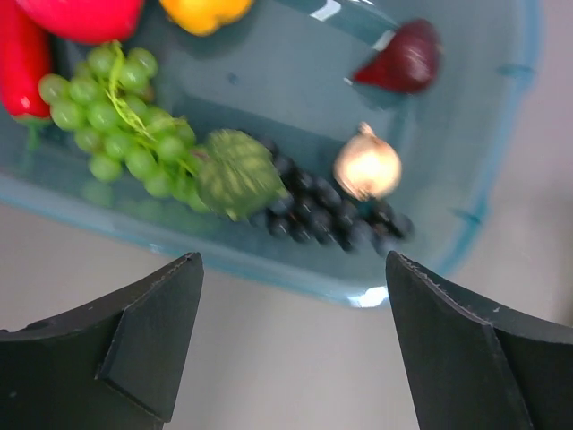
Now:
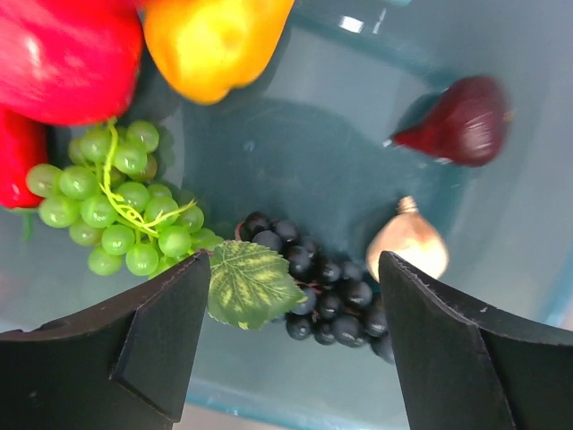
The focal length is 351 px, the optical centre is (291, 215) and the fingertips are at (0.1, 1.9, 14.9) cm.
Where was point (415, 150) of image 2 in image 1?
[370, 83]
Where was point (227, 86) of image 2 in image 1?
[218, 16]
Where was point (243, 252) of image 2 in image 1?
[232, 140]
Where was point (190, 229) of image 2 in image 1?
[183, 141]
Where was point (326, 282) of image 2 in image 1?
[301, 188]
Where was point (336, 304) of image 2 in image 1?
[310, 203]
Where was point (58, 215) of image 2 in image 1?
[67, 115]
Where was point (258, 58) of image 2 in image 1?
out of view
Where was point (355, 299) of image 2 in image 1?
[327, 201]
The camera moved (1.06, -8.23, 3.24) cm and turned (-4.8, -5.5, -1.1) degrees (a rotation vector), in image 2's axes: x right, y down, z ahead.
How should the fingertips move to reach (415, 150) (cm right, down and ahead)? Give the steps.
Match in image 1: (370, 83)
Lens distortion: small
Without the rotation = (370, 83) rotated by (4.8, 5.5, 1.1) degrees = (413, 46)
Shift in y = 46 − 150 = -104 px
Pixels from centre = 46 − 215 = -169 px
Depth = (focal length × move down − pixels from centre × move ahead) ÷ shift = (351 × (-8.23) − (-169) × 3.24) ÷ (-104) = (-2888.73 − (-547.56)) ÷ (-104) = -2341.17 ÷ (-104) = 22.5 cm
Right of the camera ≈ 8.1 cm
Down from the camera ≈ -4.2 cm
Offset = (right, down, depth) − fingertips = (8.1, -4.2, 22.5) − (0.1, 1.9, 14.9) = (8.0, -6.1, 7.6) cm
Would closing now pinch that exact spot? no
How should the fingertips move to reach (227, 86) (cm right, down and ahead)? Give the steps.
Match in image 1: (218, 16)
Lens distortion: small
Without the rotation = (218, 16) rotated by (4.8, 5.5, 1.1) degrees = (254, -23)
Shift in y = -23 − 86 = -109 px
Pixels from centre = -23 − 215 = -238 px
Depth = (focal length × move down − pixels from centre × move ahead) ÷ shift = (351 × (-8.23) − (-238) × 3.24) ÷ (-109) = (-2888.73 − (-771.12)) ÷ (-109) = -2117.61 ÷ (-109) = 19.4 cm
Right of the camera = (x − centre x) × depth ÷ focal length = (227 − 291) × 19.4 ÷ 351 = -3.5 cm
Down from the camera = (y − centre y) × depth ÷ focal length = (86 − 215) × 19.4 ÷ 351 = -7.1 cm
Offset = (right, down, depth) − fingertips = (-3.5, -7.1, 19.4) − (0.1, 1.9, 14.9) = (-3.6, -9.0, 4.5) cm
Would closing now pinch that exact spot? no
